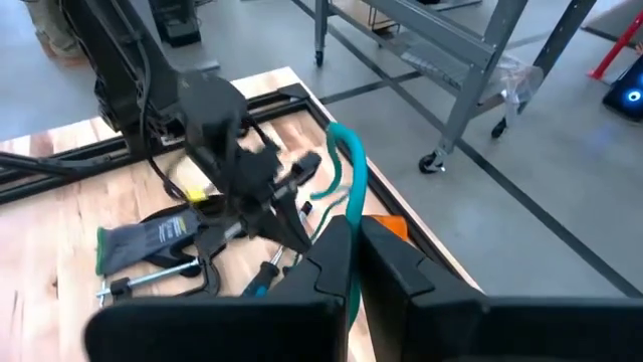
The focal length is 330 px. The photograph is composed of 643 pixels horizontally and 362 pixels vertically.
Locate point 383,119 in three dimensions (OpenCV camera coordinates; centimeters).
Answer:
(39.1, -36.7, 200.8)

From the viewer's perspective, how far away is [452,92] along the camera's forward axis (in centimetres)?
145.9

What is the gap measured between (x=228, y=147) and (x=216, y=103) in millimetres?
48

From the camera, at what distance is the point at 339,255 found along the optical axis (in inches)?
2.96

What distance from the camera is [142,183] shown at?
633 mm

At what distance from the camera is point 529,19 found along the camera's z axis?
10.133 feet

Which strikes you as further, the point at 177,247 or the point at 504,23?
the point at 504,23

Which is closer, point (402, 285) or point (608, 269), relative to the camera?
point (402, 285)

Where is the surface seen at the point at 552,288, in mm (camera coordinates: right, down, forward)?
(960, 452, 1331)

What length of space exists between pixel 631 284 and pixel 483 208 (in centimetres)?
63.0

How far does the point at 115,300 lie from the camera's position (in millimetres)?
472

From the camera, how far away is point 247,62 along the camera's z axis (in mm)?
2401

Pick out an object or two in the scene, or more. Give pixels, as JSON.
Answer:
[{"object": "teal-green cord", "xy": [353, 205]}]

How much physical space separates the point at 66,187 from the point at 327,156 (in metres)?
0.514

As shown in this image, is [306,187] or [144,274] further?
[306,187]

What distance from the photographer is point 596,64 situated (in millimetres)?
2540

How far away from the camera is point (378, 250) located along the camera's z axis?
0.079 m

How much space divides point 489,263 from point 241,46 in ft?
7.458
